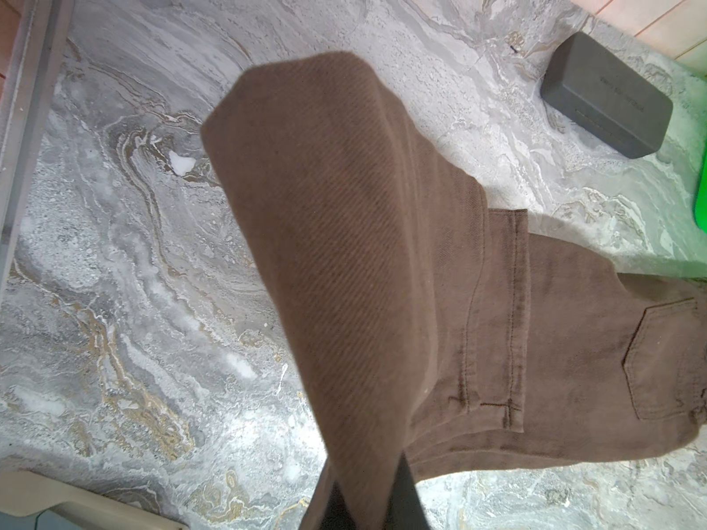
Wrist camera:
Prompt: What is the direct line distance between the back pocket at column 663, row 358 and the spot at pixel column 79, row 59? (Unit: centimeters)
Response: ~64.2 cm

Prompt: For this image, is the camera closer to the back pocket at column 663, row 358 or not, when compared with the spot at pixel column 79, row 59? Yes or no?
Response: No

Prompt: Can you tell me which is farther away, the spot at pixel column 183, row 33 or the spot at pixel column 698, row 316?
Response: The spot at pixel column 698, row 316

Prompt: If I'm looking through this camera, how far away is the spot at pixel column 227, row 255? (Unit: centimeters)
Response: ~28.3 cm

